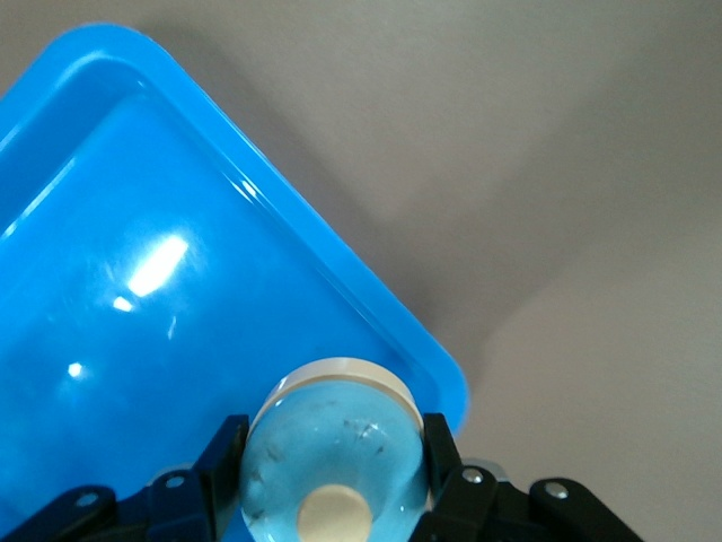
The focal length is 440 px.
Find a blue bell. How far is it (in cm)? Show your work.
Position in the image: (339, 435)
Edges: (244, 449), (423, 449)
Size in the image = 423 − 244 = 179 px
Real size ≈ 5.4 cm
Distance from the camera = focal length × real size / size in the image = 440 × 5.4 / 179 = 13.3 cm
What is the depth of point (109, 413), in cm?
24.9
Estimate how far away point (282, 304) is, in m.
0.238
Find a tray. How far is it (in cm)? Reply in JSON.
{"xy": [135, 282], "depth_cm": 23.2}
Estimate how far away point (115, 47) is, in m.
0.180
